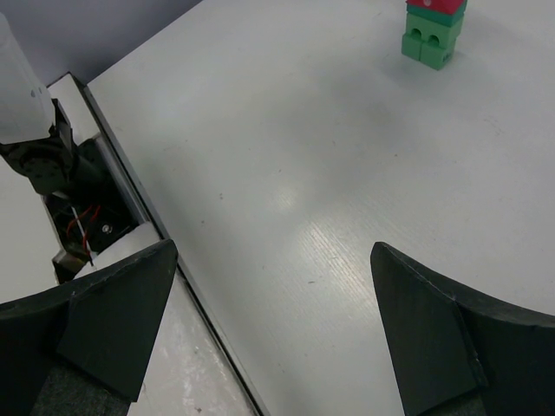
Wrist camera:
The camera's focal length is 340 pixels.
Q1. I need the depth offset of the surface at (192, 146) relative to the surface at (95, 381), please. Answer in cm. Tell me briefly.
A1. I'd say 40.4 centimetres.

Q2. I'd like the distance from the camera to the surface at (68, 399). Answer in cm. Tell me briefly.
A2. About 8.0 centimetres.

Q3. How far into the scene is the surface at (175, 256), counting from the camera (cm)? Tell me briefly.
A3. The depth is 15.7 centimetres.

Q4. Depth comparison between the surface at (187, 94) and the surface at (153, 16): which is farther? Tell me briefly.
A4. The surface at (153, 16) is further.

